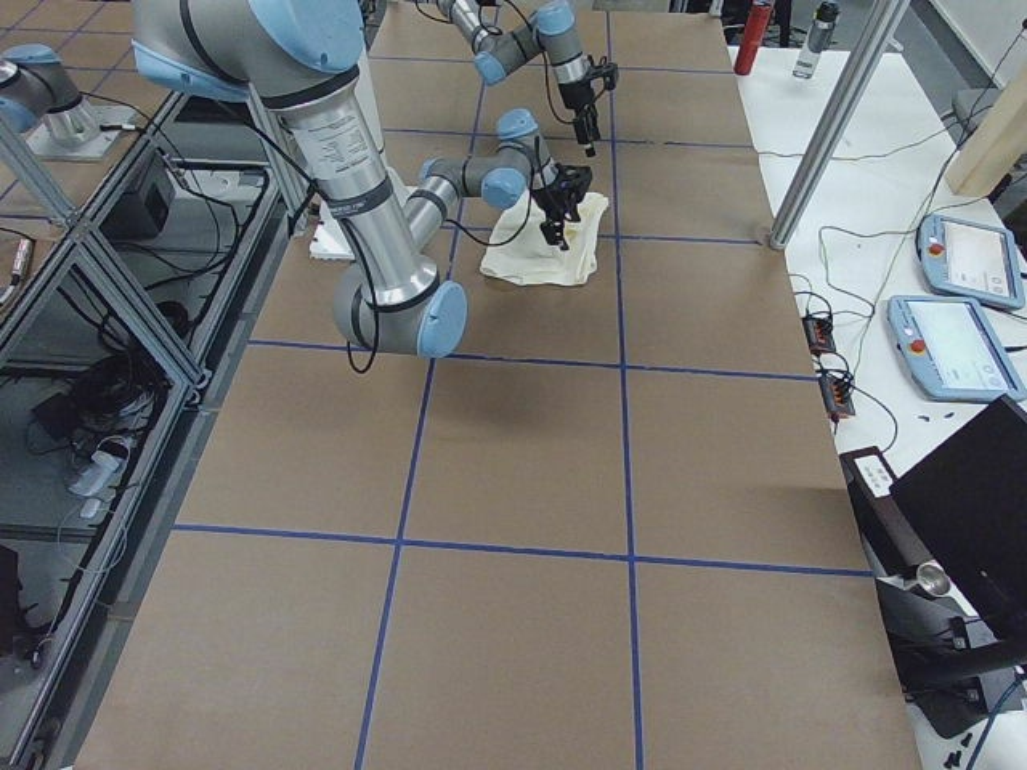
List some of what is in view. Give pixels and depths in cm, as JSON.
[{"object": "clear grey water bottle", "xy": [817, 42], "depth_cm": 199.5}, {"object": "red water bottle", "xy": [756, 28], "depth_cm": 196.9}, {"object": "aluminium side frame rack", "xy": [119, 318], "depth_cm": 177.7}, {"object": "small orange circuit board", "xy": [819, 331], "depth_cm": 137.9}, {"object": "wooden beam", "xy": [997, 146], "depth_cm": 158.9}]
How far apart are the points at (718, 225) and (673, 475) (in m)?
0.73
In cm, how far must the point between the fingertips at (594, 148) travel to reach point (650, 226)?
23.9
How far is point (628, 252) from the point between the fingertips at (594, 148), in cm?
26.7
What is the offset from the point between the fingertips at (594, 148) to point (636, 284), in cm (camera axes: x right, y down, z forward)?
8.7, 34.2, -6.7
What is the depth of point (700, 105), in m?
1.81
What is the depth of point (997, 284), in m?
1.50
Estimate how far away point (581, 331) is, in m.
1.29
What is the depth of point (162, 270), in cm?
241.6
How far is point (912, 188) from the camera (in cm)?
175.0
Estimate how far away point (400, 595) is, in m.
0.97
